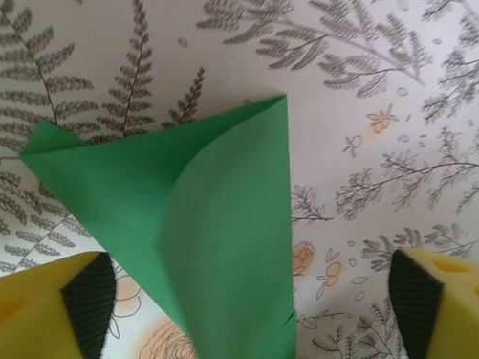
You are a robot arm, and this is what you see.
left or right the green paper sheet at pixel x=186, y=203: left
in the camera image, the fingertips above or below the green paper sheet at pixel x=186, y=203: below
